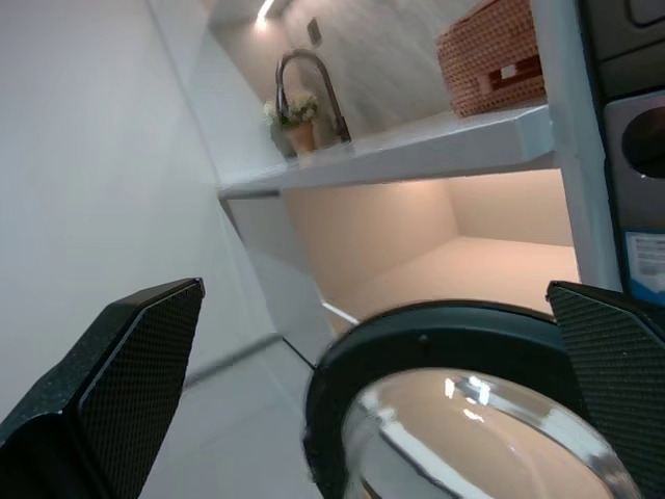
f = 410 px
Operator: What depth does the camera see the small potted plant @ <293, 119> at (centimeters)? No need to be exact. Write numbers in words.
Robot: one hundred seventy-one centimetres
Operator: Estimate the true distance between the white countertop @ <416, 151> and pixel <467, 46>. Report lengths in centimeters. No need to be exact. Write numbers in words.
Robot: twenty-two centimetres
Operator: Please identify which of the white countertop @ <416, 151> and the tan wicker basket @ <494, 57> is nearest the camera.
Robot: the white countertop
Operator: the depth at pixel <227, 230> (centimeters)? No need to be exact. Write numbers in words.
Robot: one hundred seventy-four centimetres
Operator: How far back from the lens is pixel <272, 358> (centimeters)? No need to be exact. Write numbers in words.
Robot: one hundred seventy-five centimetres
Operator: Need the farther of pixel <211, 402> and pixel <467, 46> from the camera.
Robot: pixel <211, 402>
Operator: in the picture how much farther away the dark curved tap @ <331, 95> is than pixel <397, 127>
Report lengths in centimeters. No need to be exact. Write numbers in words.
Robot: twenty-six centimetres
